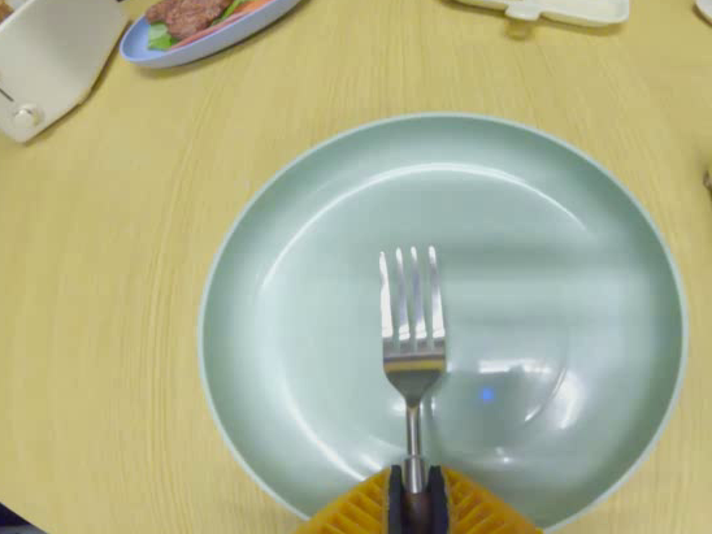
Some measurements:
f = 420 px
Give a pixel on the fork, and its distance along the optical axis in meters. Answer "none" if you can't see it.
Answer: (415, 338), 0.160 m
Checking: how far is the plate at pixel (290, 247) from my camera right now? [meters]
Answer "none" if you can't see it.
Answer: The depth is 0.190 m.
